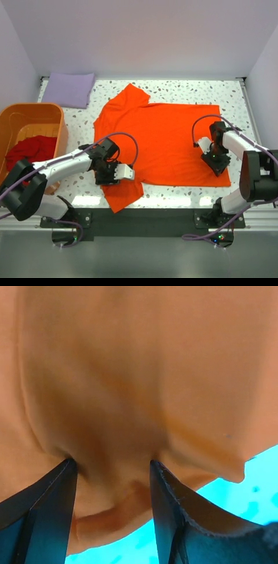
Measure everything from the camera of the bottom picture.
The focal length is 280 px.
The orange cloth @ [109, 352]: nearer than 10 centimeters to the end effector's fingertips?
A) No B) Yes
B) Yes

